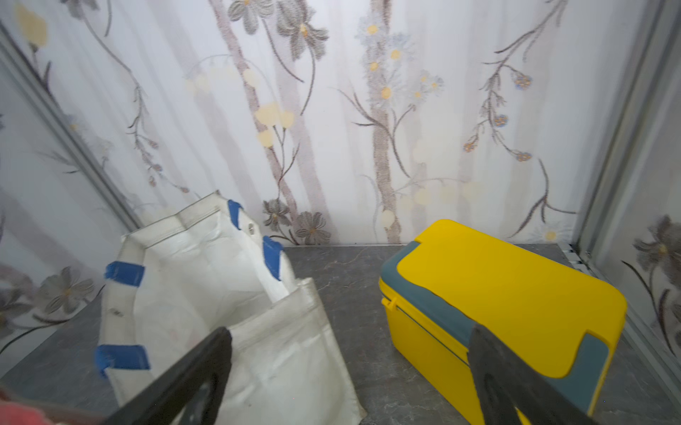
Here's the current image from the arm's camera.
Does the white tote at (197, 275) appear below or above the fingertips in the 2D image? Above.
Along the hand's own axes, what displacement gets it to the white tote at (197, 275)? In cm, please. Left by 26.1 cm, down by 19.7 cm, forward by 25.7 cm.
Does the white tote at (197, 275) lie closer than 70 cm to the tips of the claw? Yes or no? Yes.
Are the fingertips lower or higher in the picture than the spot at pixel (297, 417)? Higher.
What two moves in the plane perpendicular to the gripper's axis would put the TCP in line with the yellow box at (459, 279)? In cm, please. Right by 13.2 cm, down by 11.1 cm.
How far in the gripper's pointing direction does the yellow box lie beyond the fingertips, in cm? 15.6 cm.
